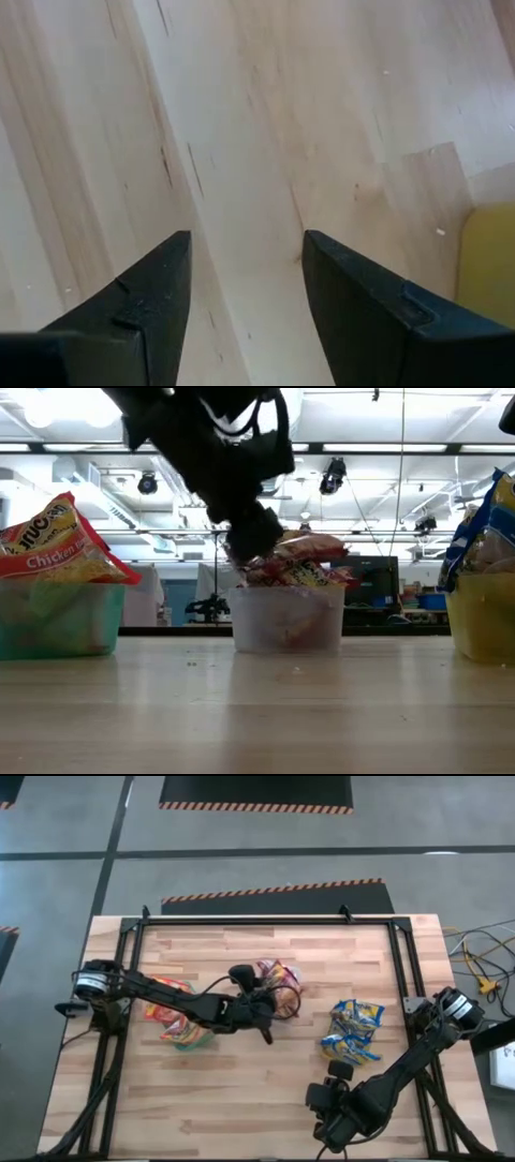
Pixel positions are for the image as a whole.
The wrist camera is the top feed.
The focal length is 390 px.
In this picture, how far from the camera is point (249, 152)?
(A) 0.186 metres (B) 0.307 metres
A
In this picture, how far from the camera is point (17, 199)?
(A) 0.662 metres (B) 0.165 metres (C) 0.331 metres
B
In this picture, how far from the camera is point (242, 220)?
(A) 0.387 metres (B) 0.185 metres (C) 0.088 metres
B
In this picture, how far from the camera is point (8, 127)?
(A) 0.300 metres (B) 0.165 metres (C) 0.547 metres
B
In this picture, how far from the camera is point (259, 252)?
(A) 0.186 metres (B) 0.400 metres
A
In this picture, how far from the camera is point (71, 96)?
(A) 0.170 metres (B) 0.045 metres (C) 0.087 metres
A
